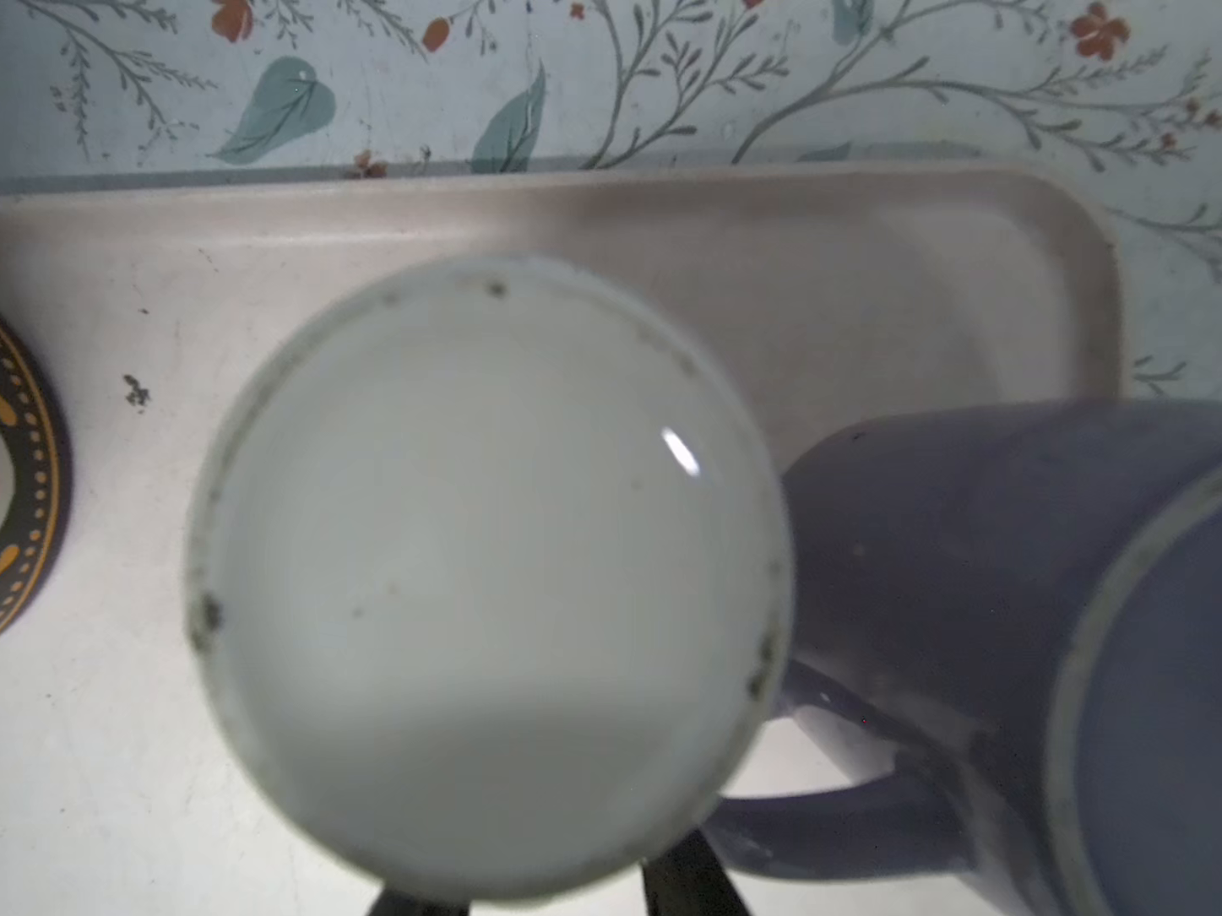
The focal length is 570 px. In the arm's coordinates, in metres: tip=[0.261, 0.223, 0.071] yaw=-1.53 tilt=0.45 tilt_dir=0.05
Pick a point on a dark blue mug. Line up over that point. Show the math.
Dark blue mug: pixel (1099, 631)
Spot straight below the gripper: (556, 687)
Offset right in the image ≈ 0.063 m
Offset up in the image ≈ 0.035 m
Image right, in the arm's axes = (cos(yaw), sin(yaw)) = (cos(-1.53), sin(-1.53)) = (0.041, -0.999)
Image up, in the arm's axes = (-sin(yaw), cos(yaw)) = (0.999, 0.041)
Move = offset right × image right + offset up × image up = 0.063 × (0.041, -0.999) + 0.035 × (0.999, 0.041) = (0.038, -0.062) m
Goal = tip + move = (0.261, 0.223) + (0.038, -0.062) = (0.299, 0.161) m
Length of the move = √(0.038² + (-0.062)²) = 0.073 m
Lined up before moving (within 0.02 m)? 0.073 ≥ 0.02, so no
